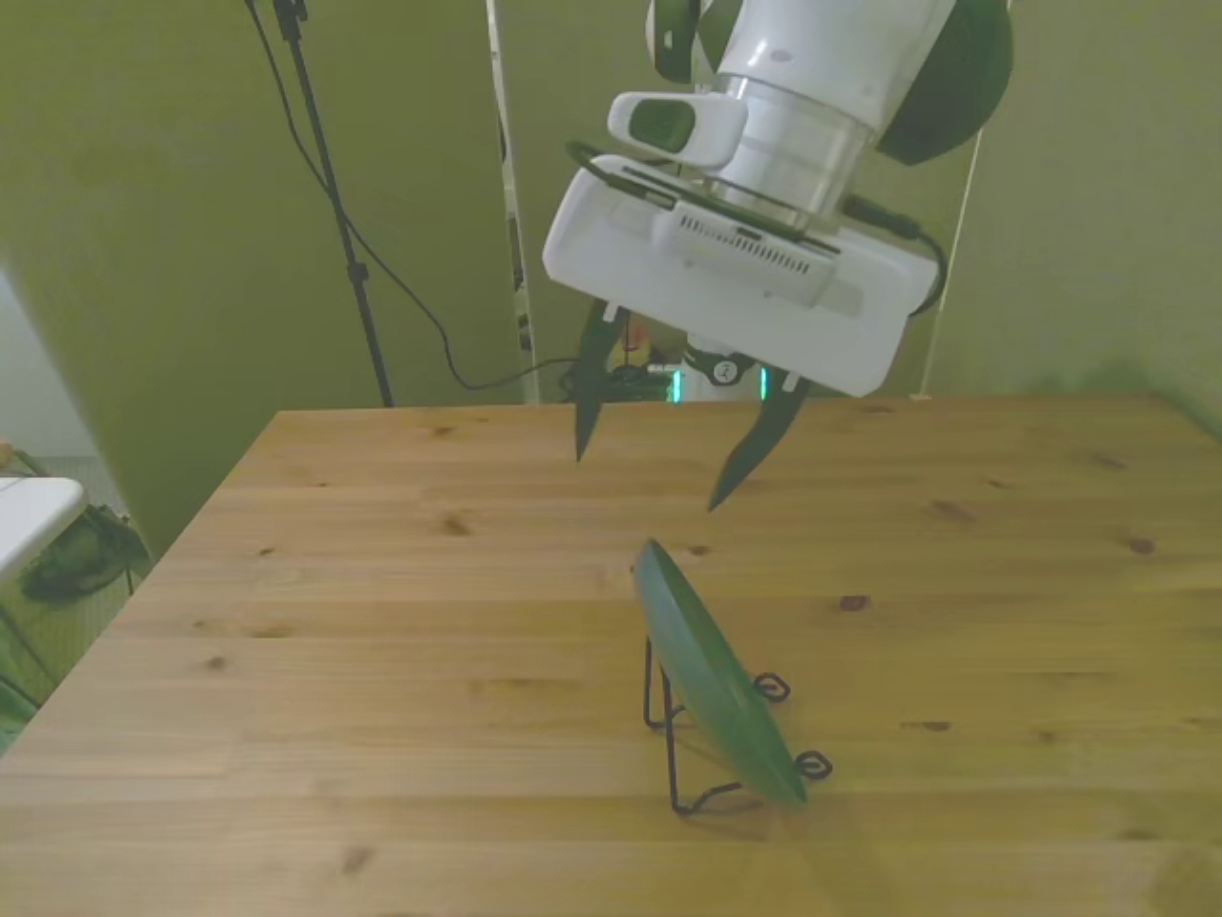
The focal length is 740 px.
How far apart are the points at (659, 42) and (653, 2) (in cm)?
4.1
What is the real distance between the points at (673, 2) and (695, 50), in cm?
4.8
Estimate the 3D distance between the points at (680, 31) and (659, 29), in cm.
2.4
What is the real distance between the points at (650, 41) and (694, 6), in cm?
6.2
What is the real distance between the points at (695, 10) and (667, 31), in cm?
3.4
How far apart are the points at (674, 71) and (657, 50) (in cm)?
2.7
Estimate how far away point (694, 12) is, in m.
0.732
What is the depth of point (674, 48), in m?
0.754
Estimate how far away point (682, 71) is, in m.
0.777
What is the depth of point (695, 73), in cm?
77.9
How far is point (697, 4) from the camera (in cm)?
72.9
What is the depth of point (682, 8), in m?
0.726
